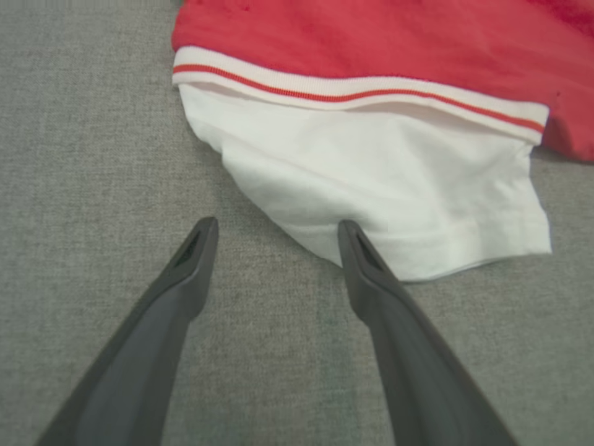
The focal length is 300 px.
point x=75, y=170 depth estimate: 4 in
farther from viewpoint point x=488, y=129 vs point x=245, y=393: point x=488, y=129
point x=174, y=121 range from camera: 5 in
